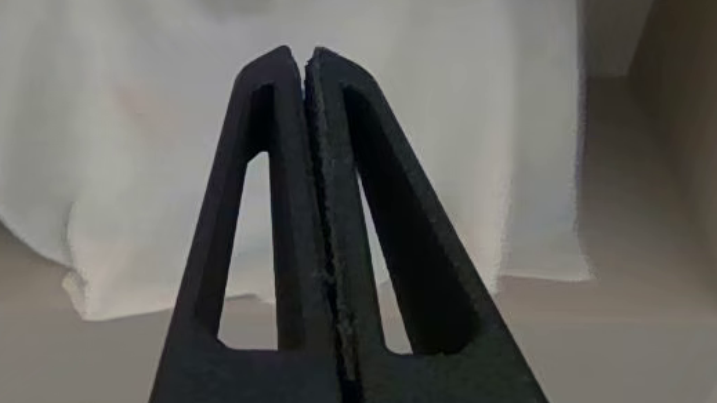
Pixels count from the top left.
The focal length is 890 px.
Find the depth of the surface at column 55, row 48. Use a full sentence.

The depth of the surface at column 55, row 48 is 69.2 cm.

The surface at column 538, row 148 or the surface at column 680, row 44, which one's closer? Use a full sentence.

In this photo, of the surface at column 680, row 44 and the surface at column 538, row 148, the one closer to the camera is the surface at column 538, row 148.

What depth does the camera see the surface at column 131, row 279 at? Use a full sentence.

The surface at column 131, row 279 lies at roughly 78.9 cm from the camera.

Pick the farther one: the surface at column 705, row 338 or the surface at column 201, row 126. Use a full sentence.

Seen from the camera, of the surface at column 705, row 338 and the surface at column 201, row 126 the further one is the surface at column 705, row 338.

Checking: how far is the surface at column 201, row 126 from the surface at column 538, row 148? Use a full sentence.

Measured point to point, the surface at column 201, row 126 and the surface at column 538, row 148 are 29.0 cm apart.

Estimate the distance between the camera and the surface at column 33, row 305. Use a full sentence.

Looking through the camera, the surface at column 33, row 305 is about 79.5 cm away.

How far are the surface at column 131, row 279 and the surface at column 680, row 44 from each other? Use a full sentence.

The 3D distance between the surface at column 131, row 279 and the surface at column 680, row 44 comes to 58.7 cm.

